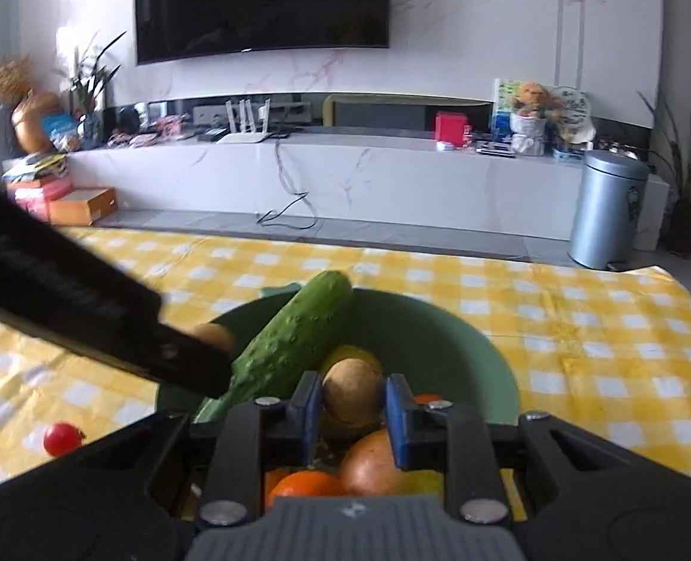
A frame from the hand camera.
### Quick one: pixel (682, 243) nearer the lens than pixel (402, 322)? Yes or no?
No.

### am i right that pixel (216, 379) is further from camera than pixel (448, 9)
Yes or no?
No.

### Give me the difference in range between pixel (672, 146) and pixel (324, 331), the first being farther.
Approx. 1.16 metres.

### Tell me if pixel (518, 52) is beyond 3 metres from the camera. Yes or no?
No.

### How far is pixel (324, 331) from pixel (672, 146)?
Approx. 1.89 metres.

